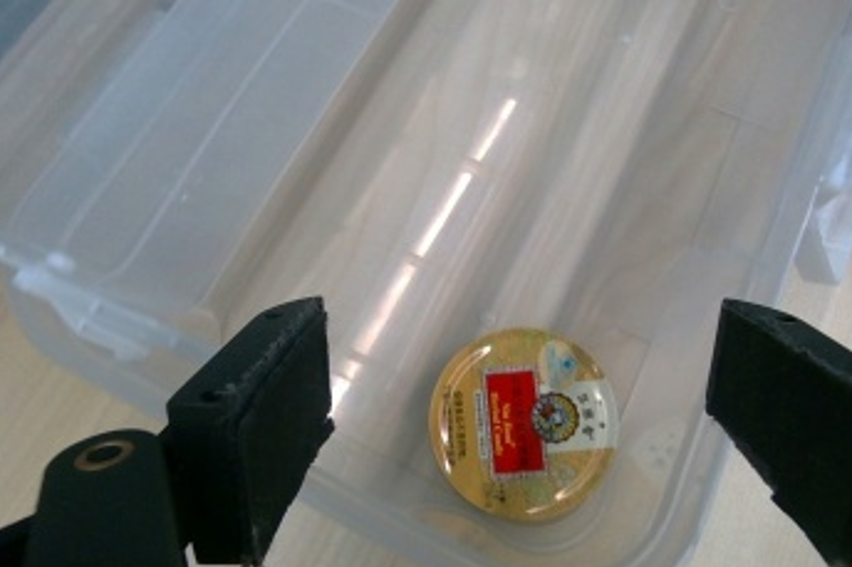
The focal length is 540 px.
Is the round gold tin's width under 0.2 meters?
yes
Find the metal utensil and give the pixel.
no metal utensil visible
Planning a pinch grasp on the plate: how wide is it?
not found
